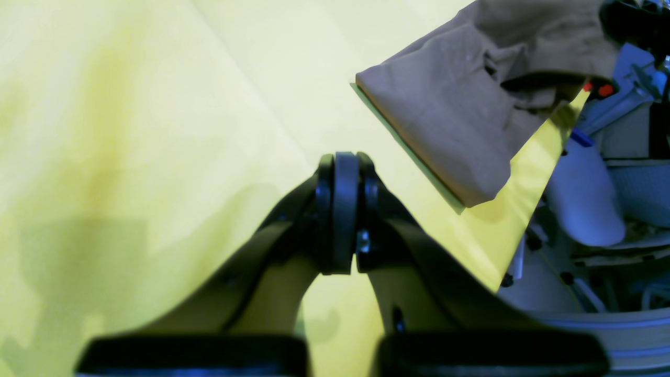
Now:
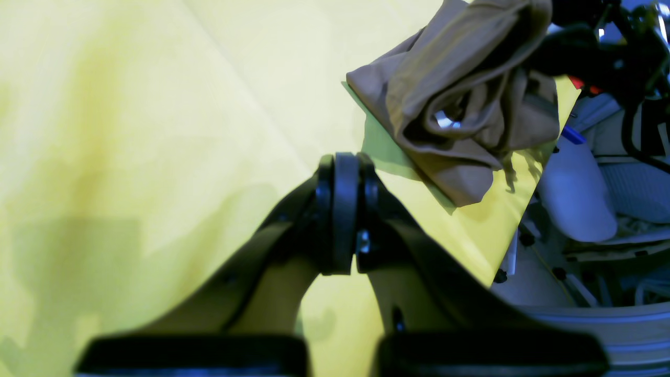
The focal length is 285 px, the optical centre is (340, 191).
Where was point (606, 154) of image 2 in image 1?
[615, 157]
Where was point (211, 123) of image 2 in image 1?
[219, 124]
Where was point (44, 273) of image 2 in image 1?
[53, 271]
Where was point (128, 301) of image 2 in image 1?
[136, 301]
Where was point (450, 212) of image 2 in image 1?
[458, 213]
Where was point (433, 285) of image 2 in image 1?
on the gripper
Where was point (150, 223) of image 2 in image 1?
[158, 223]
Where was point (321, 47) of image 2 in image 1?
[328, 49]
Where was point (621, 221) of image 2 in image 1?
[629, 225]
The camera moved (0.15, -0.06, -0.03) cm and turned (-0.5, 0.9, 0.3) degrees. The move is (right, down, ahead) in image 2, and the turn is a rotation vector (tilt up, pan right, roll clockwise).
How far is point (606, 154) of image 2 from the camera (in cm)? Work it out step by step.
Same point in image 1: (615, 157)
Lens distortion: small
With the camera's turn undone = (615, 157) rotated by (0.5, -0.9, -0.3) degrees = (607, 154)
Shift in x = 607 − 606 = 1 px, too small to triangulate
Depth ≈ 113.6 cm
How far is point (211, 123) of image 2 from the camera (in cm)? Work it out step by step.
Same point in image 1: (219, 124)
Lens distortion: small
With the camera's turn undone = (219, 124) rotated by (0.5, -0.9, -0.3) degrees = (213, 122)
Shift in x = 213 − 211 = 2 px, too small to triangulate
Depth ≈ 17.4 cm
